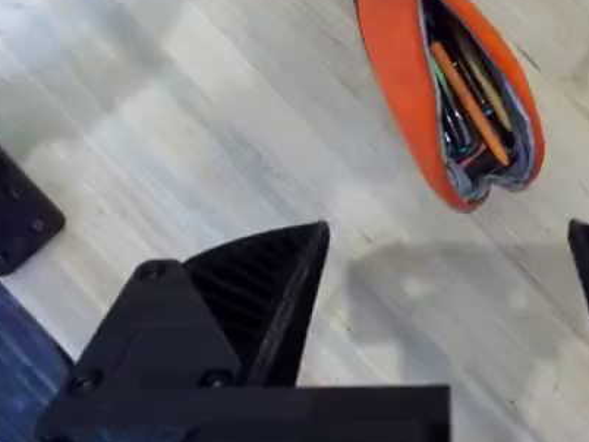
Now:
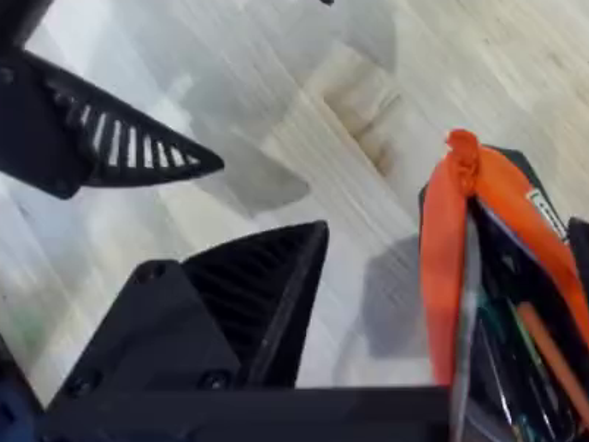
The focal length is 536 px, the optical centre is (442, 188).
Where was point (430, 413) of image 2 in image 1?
on the gripper
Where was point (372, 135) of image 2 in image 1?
out of view
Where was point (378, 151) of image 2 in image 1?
out of view
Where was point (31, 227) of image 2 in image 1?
[6, 44]
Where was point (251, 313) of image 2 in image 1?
on the gripper
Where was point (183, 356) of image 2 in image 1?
on the gripper
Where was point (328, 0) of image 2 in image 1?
out of view
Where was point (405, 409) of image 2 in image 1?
on the gripper
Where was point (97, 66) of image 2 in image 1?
out of view
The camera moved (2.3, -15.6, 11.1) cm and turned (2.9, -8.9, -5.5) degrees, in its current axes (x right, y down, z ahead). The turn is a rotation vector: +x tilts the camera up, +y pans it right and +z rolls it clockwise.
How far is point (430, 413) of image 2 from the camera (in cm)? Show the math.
In image 1: it moves with the camera, so can't triangulate
Depth ~ 9.6 cm
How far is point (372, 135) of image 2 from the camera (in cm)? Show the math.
In image 1: out of view, so can't triangulate
Depth ~ 37.7 cm
